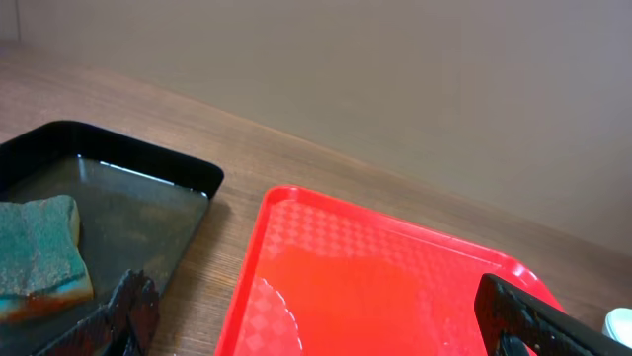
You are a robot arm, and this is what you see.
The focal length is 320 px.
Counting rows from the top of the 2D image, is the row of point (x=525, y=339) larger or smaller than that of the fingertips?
larger
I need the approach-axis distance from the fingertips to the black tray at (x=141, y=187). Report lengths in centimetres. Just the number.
23.9
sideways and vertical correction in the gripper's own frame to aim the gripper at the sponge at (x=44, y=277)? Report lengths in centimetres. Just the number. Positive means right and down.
(-17.8, 7.8)
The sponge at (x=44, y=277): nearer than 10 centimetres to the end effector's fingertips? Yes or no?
no
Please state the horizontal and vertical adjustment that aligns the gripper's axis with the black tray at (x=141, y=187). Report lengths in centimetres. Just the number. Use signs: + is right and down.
(-19.2, 9.0)
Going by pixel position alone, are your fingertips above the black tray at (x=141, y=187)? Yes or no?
no
